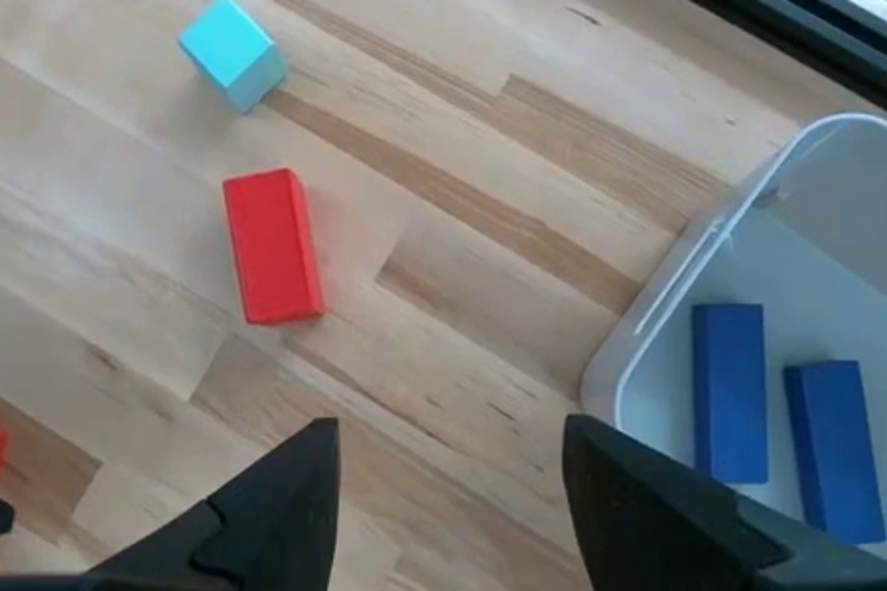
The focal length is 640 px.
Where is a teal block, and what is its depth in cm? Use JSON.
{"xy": [233, 50], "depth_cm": 26.5}
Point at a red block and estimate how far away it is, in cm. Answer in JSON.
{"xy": [272, 243], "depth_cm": 26.1}
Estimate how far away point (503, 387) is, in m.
0.288
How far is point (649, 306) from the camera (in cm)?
24.3
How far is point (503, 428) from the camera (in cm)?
28.7
